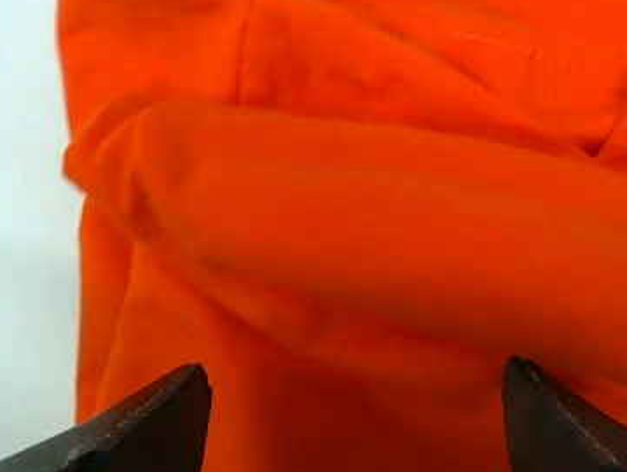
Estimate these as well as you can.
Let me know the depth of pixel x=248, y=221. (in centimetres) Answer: 15.2
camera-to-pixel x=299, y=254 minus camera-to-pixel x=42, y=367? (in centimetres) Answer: -7.8
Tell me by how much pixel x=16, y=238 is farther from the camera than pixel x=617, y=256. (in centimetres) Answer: 10.0
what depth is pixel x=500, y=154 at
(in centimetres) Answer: 15.1
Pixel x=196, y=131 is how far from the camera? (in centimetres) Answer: 16.4
